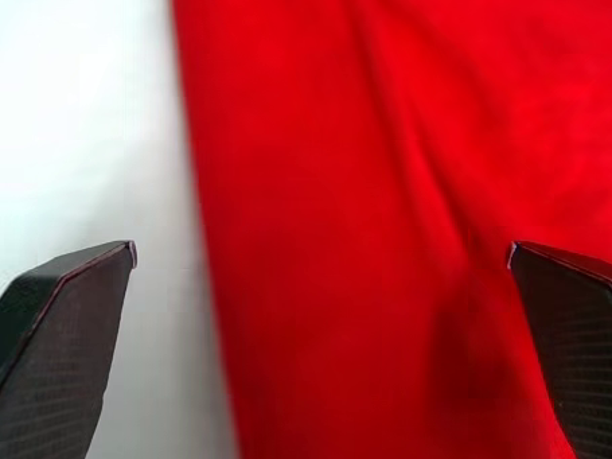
(1) Let me know the depth of the surface at (292,73).
Solution: Approximately 13.5 cm.
(2) Estimate depth: the red cloth located at (431,177).
Solution: Estimated at 12.1 cm.
(3) Length of the straight line joining the surface at (521,109) and the red cloth located at (431,177)?
Solution: Looks like 2.8 cm.
